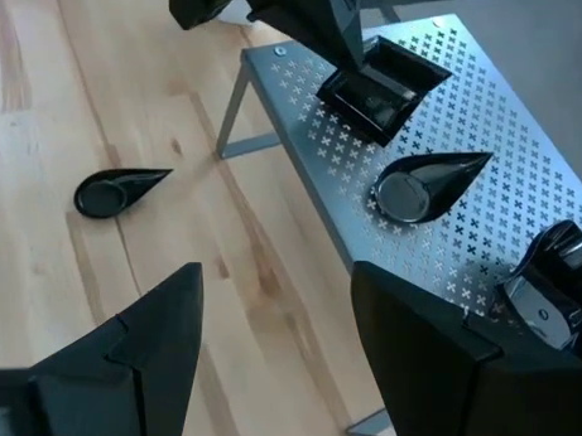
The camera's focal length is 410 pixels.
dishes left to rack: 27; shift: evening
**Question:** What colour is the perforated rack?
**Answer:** The perforated rack is silvery grey.

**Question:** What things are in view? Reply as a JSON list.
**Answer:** ["teardrop-shaped dishes", "square dish", "perforated rack", "wooden surface", "robot gripper"]

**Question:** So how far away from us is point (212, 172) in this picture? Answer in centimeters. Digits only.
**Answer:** 44.2

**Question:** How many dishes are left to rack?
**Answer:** 27 dishes

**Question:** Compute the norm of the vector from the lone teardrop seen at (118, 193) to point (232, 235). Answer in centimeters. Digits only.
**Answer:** 12.1

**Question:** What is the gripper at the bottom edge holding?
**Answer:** The gripper at the bottom edge is open and holding nothing.

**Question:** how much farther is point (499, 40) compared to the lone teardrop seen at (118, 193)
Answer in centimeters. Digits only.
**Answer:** 177.9

